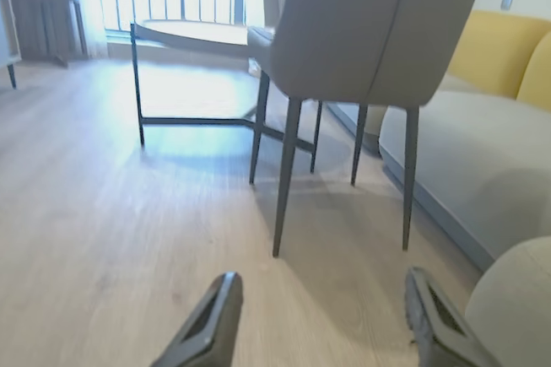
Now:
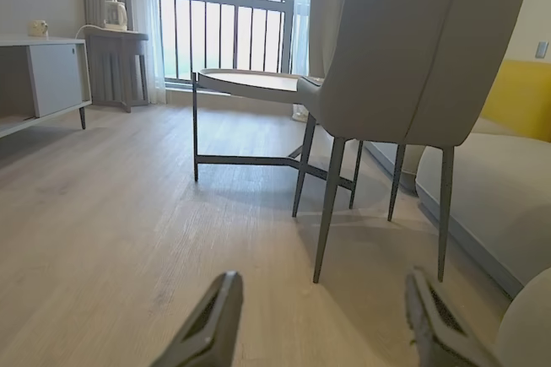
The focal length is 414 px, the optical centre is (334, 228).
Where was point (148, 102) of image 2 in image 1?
[87, 56]
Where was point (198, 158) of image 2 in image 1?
[143, 120]
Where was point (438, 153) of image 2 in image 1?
[402, 113]
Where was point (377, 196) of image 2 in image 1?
[339, 158]
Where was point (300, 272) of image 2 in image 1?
[259, 246]
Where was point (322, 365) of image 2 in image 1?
[283, 349]
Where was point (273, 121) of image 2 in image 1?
[228, 76]
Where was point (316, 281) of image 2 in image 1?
[276, 255]
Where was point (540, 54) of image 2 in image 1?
[505, 5]
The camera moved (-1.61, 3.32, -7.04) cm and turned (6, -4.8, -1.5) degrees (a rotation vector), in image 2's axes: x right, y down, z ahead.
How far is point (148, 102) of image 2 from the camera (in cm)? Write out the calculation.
In image 1: (87, 56)
Lens distortion: small
Without the rotation = (87, 56) rotated by (-6, 4.8, 1.5) degrees = (143, 106)
Shift in x = 143 − 148 = -5 px, too small to triangulate
Depth ≈ 330.4 cm
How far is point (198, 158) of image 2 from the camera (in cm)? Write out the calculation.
In image 1: (143, 120)
Lens distortion: small
Without the rotation = (143, 120) rotated by (-6, 4.8, 1.5) degrees = (189, 164)
Shift in x = 189 − 198 = -9 px, too small to triangulate
Depth ≈ 177.7 cm
